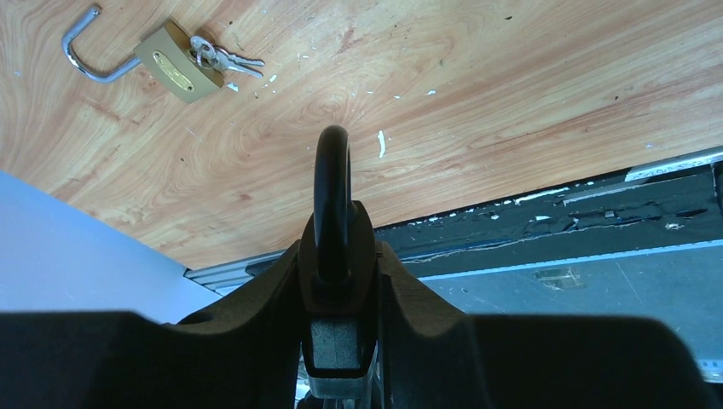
deeper of the point at x=546, y=82 and the point at x=418, y=138 ... point at x=418, y=138
depth reading for the point at x=458, y=198 (centimeters) ... 36
estimated 3D distance, the point at x=49, y=337 to the point at x=418, y=138 (centimeters) ... 30
camera depth of the point at x=26, y=20 (centimeters) ... 30
depth of the point at x=201, y=48 (centimeters) ... 27
the point at x=49, y=337 depth estimate (centimeters) ... 3
